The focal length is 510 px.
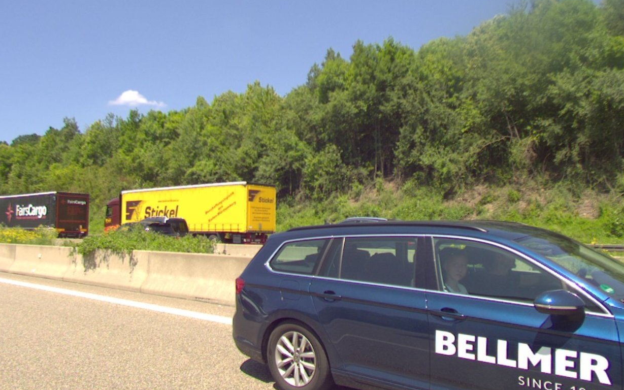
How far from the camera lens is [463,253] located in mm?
3445

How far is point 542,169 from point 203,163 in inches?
1259

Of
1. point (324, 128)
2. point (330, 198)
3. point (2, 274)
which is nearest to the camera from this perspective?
point (2, 274)

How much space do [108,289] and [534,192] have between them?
29.9m

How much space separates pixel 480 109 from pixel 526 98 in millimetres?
3491

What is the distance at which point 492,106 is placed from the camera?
118ft

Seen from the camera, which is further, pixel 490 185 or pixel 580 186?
pixel 490 185

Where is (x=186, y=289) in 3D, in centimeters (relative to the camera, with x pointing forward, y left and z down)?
(940, 238, 173)

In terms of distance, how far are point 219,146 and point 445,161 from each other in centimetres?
2479

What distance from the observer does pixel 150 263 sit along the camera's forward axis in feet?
34.1

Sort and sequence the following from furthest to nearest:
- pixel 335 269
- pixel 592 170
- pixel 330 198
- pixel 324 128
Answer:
pixel 324 128 → pixel 330 198 → pixel 592 170 → pixel 335 269

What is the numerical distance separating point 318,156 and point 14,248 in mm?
31058

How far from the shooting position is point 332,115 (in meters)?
41.9

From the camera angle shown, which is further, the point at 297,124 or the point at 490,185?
the point at 297,124

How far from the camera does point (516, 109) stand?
36892 millimetres

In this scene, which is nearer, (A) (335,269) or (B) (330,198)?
(A) (335,269)

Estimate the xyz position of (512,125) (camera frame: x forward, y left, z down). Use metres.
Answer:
(37.42, -14.37, -4.83)

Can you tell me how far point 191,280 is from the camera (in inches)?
371

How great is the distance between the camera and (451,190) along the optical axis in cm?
3756

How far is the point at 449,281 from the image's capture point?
4.47m

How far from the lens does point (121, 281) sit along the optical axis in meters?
10.8

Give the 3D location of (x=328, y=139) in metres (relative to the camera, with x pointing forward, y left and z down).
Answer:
(43.43, -1.33, -4.60)

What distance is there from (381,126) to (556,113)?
1468 centimetres
